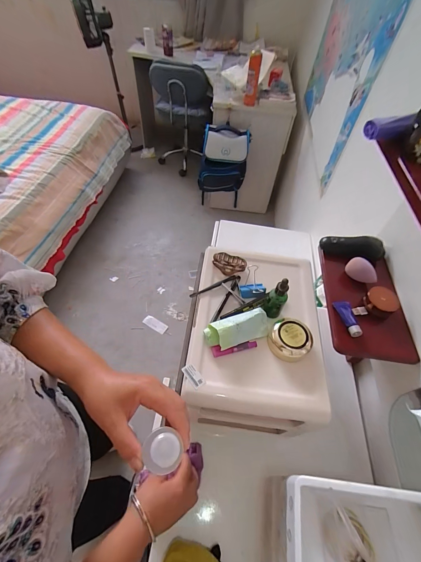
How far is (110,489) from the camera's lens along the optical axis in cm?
92.3

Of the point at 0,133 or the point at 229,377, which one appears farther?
the point at 0,133

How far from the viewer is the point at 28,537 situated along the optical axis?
0.743 ft

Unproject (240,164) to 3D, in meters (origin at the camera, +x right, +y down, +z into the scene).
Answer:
(0.183, -0.712, 1.648)

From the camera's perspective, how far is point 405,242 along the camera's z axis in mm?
515

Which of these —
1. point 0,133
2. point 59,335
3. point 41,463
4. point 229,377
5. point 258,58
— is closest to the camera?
point 41,463

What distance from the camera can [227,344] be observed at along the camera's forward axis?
43.9cm

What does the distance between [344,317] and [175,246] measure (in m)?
1.556

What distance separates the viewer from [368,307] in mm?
473

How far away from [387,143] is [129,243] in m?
1.722

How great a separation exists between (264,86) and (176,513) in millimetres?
1934

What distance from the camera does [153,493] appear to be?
419mm

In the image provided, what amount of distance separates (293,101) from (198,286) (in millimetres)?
1537

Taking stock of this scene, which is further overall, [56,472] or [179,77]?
[179,77]

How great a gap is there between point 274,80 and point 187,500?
2083mm

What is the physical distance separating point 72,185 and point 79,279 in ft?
1.850

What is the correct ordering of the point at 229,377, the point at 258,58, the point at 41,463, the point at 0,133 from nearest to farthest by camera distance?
the point at 41,463 < the point at 229,377 < the point at 258,58 < the point at 0,133

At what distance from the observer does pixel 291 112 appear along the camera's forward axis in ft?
5.171

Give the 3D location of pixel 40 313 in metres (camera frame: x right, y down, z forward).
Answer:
(-0.227, 0.044, 0.360)

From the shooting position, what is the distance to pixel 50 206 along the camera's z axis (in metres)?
1.420

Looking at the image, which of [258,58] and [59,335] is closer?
[59,335]

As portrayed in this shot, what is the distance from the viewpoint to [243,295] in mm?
523

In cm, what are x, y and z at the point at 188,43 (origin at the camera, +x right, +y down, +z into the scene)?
(-16.2, -171.9, 195.0)
